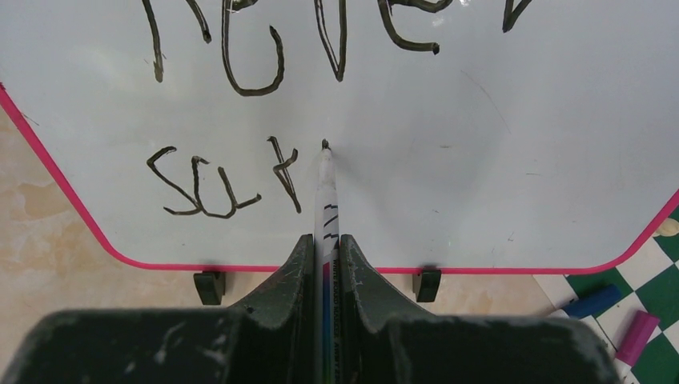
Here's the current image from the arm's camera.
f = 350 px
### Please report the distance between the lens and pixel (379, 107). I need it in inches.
~6.3 in.

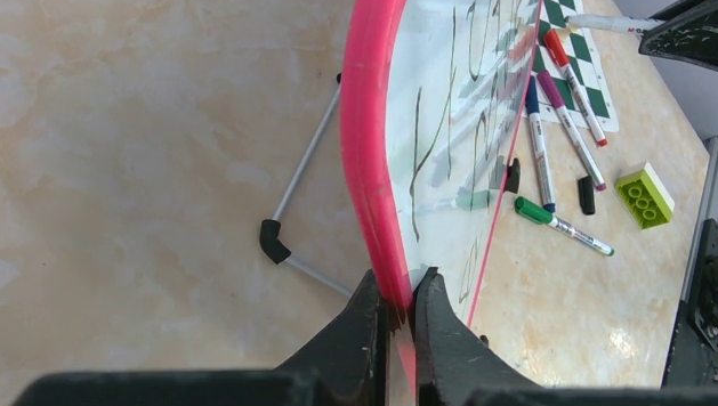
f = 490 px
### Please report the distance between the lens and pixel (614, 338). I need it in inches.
~17.6 in.

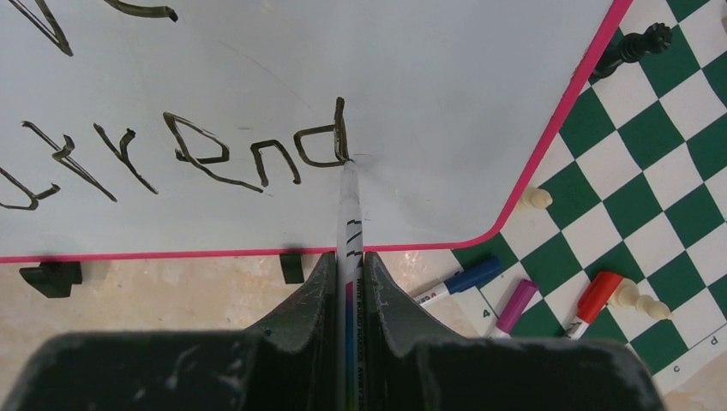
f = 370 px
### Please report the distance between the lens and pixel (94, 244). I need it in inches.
~8.7 in.

